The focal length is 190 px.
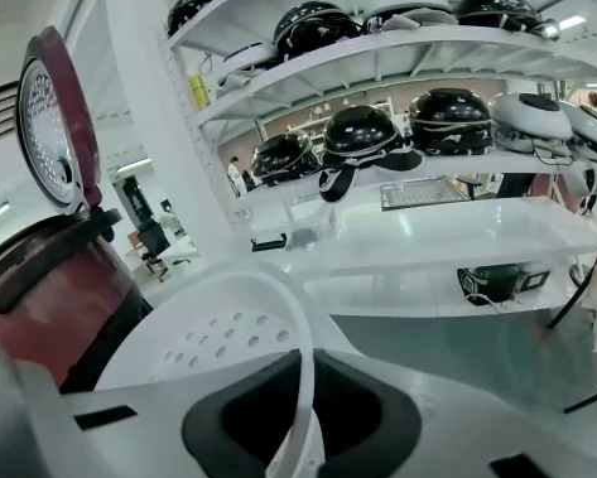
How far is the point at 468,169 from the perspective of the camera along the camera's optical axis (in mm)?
508

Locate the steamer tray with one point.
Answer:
(217, 334)

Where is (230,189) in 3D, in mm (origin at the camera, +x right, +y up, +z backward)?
(-334, 245, -909)

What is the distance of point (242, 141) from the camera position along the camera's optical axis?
5.490 meters

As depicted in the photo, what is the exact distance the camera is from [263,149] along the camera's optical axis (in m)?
0.916

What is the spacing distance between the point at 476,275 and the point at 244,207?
1332mm

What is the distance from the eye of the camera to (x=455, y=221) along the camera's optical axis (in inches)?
34.68

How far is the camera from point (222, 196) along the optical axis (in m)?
0.916

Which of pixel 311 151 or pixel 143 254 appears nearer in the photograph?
pixel 311 151

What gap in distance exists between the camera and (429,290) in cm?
104.8

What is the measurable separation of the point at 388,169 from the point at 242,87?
1.926ft

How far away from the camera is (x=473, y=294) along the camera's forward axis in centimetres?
84.4

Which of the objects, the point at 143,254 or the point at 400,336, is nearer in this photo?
the point at 400,336

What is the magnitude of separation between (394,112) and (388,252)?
5435mm

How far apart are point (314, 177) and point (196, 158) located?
1.861 ft

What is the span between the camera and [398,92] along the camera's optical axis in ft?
13.384

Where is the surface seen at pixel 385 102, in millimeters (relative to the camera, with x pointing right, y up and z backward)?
(2278, 3694, -4325)
